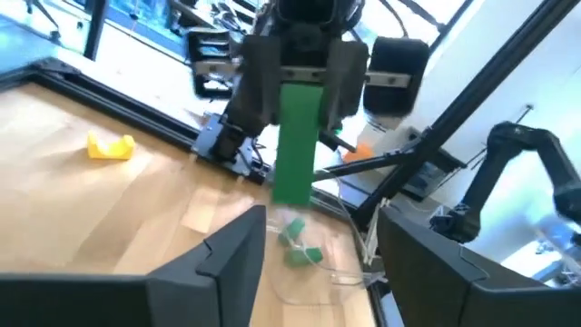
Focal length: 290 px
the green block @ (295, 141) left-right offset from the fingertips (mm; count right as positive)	-9
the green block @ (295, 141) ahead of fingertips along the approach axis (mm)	89
